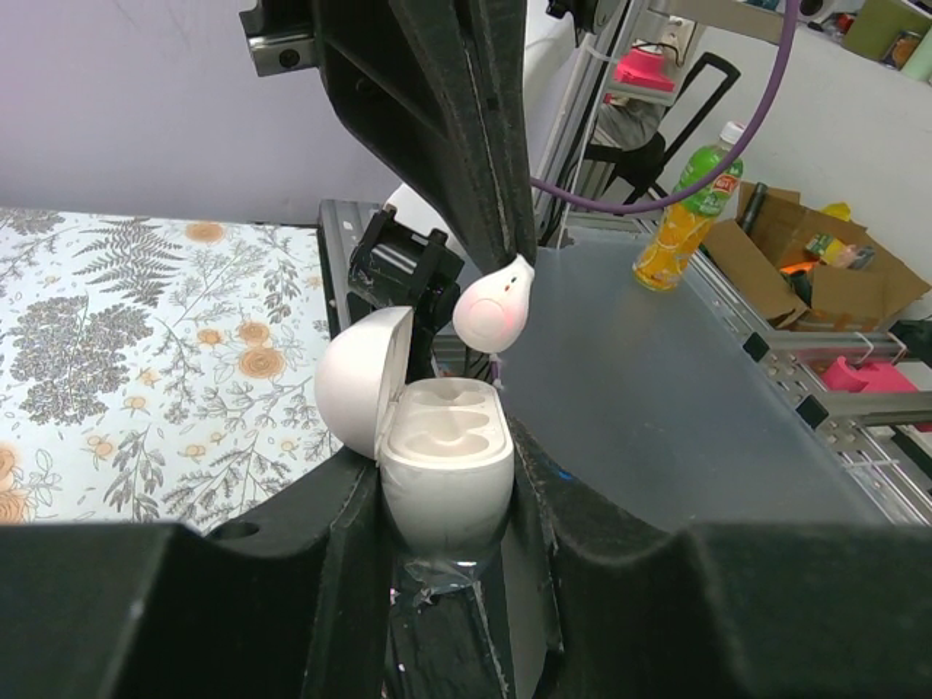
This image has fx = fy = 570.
How far does the camera sit from the white charging case?
(1) 17cm (2) 10cm (3) 28cm
Answer: (2)
Confirm or deny: the earbud is wider than 3cm.
(1) Yes (2) No
Answer: (2)
